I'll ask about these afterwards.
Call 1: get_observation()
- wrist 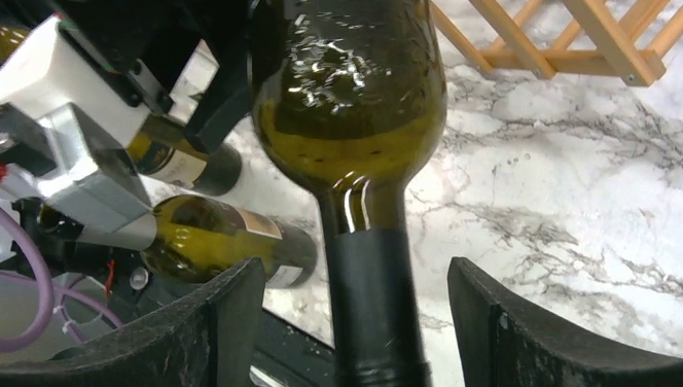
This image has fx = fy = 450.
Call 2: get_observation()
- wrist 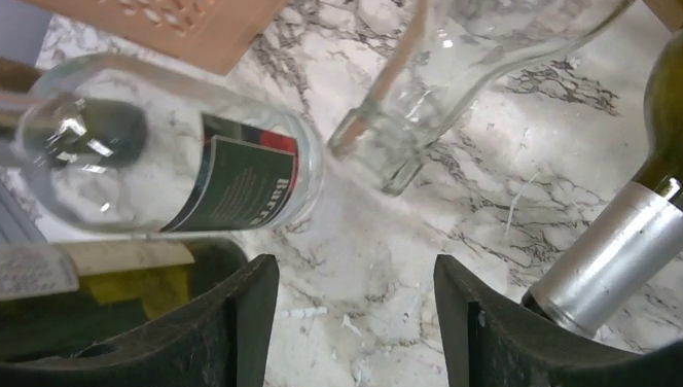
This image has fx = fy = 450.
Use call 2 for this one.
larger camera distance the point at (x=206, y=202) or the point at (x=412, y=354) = the point at (x=412, y=354)
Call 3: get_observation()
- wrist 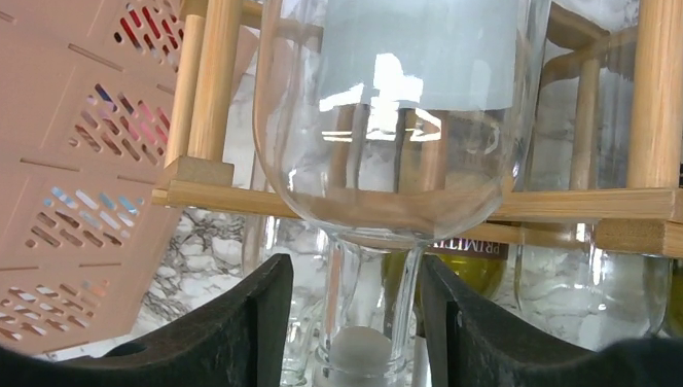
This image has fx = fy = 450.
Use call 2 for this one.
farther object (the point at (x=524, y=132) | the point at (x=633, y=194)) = the point at (x=524, y=132)
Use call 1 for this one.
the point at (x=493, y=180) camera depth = 46.3 cm
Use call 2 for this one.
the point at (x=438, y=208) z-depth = 27.8 cm
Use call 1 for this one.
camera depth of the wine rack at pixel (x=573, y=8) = 27.5 cm
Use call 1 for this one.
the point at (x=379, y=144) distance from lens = 14.1 cm
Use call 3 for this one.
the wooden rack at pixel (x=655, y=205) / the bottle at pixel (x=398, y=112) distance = 7.2 cm
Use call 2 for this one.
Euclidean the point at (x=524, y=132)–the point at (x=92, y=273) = 25.7 cm
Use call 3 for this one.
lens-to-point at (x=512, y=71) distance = 13.1 cm
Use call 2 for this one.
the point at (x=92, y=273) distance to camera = 25.4 cm
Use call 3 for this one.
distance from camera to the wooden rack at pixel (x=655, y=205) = 10.9 cm
